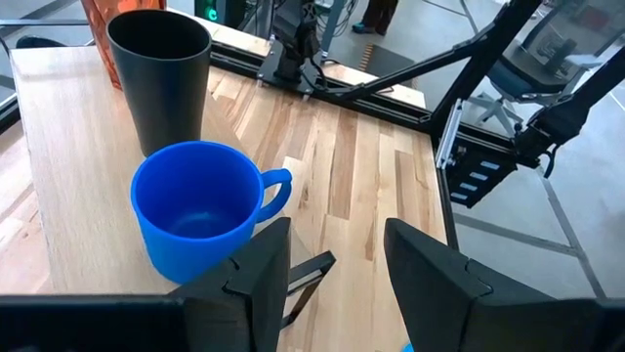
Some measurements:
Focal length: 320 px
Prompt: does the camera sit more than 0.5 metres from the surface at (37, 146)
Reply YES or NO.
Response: NO

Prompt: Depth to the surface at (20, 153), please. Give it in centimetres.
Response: 44.8

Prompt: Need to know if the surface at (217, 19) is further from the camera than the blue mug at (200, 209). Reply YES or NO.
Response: YES

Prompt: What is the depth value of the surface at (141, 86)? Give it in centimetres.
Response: 24.9

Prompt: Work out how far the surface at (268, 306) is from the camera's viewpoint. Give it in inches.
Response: 2.8

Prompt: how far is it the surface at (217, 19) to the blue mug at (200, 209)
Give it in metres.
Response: 1.780

